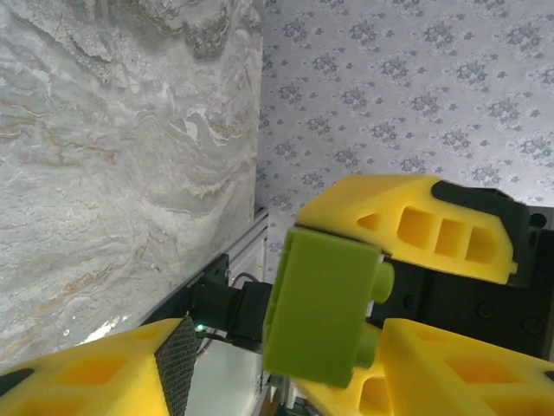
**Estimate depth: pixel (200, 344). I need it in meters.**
0.543

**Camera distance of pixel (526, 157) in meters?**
0.595

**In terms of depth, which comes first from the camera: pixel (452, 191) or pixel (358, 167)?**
pixel (452, 191)

